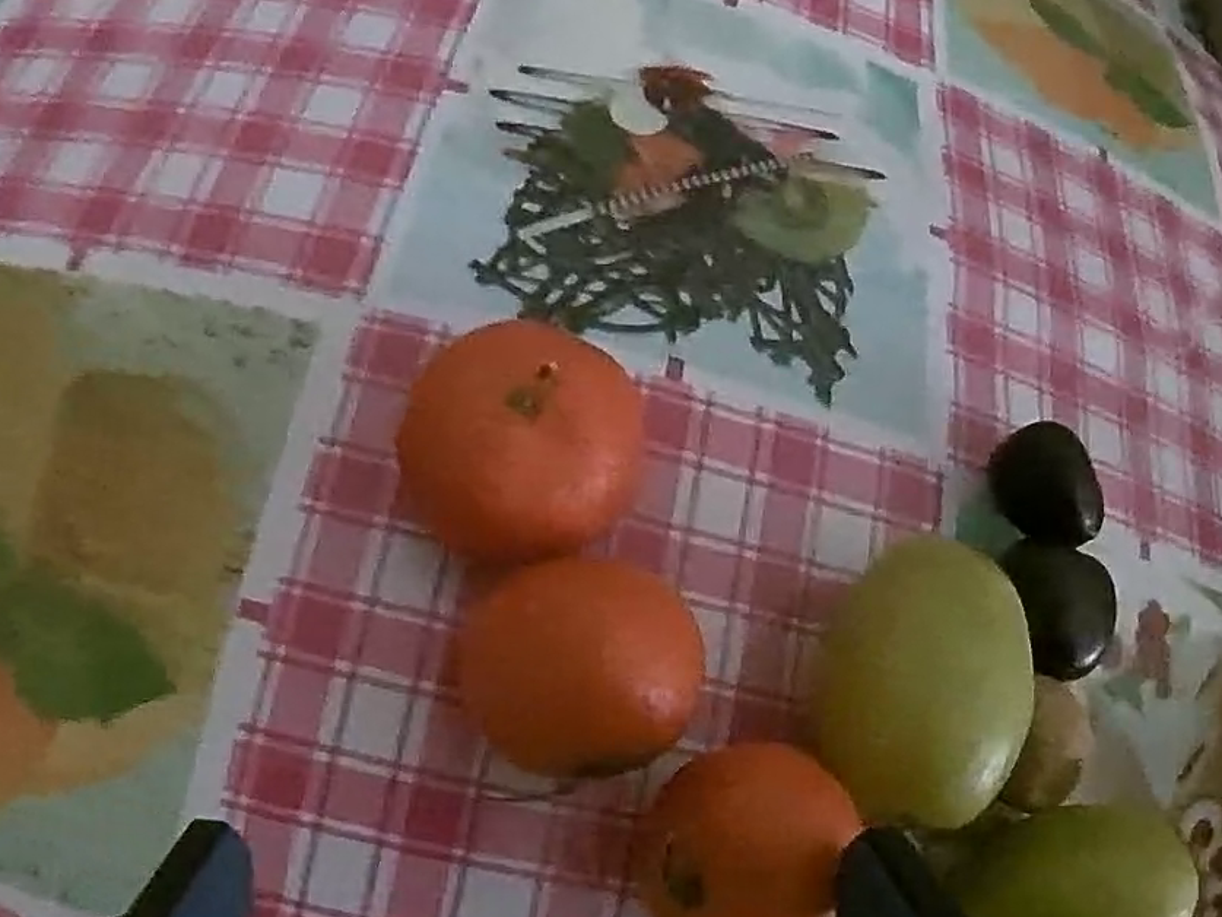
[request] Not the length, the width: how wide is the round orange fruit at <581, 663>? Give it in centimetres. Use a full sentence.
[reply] To fit around the round orange fruit at <581, 663>, the fingers should spread 3.6 centimeters.
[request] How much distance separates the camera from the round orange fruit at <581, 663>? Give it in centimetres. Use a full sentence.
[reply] The photo places the round orange fruit at <581, 663> at a depth of 12.5 centimeters.
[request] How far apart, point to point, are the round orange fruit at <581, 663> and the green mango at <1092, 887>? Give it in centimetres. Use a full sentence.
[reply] Measured in 3D, the distance from the round orange fruit at <581, 663> to the green mango at <1092, 887> is 9.8 centimeters.
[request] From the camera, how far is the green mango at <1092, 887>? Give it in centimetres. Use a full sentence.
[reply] The distance between the lens and the green mango at <1092, 887> is 12.7 centimeters.
